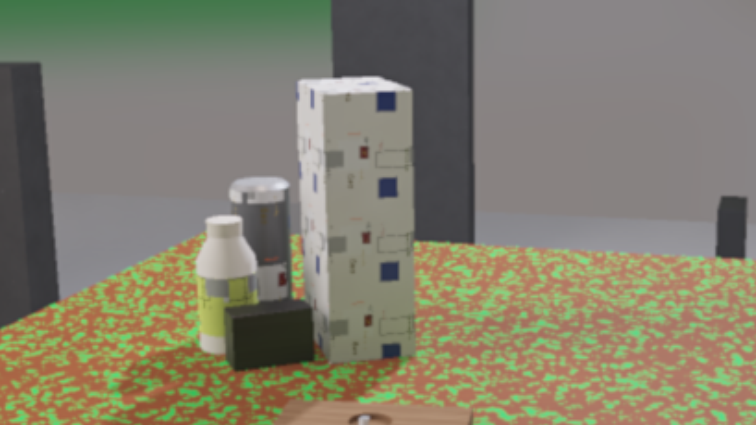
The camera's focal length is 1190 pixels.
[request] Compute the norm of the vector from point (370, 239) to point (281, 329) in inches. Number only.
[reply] 4.1
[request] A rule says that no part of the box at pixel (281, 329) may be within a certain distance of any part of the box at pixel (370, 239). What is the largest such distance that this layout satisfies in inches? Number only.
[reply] 0.4
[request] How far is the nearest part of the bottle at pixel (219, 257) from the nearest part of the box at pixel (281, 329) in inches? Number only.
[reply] 0.7
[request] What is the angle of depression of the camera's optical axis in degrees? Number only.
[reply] 12
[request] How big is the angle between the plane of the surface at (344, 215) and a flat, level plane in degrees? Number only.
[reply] 90
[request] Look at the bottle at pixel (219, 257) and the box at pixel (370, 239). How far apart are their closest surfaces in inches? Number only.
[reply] 1.9
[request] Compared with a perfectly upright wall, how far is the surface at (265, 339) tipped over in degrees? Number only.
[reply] 0
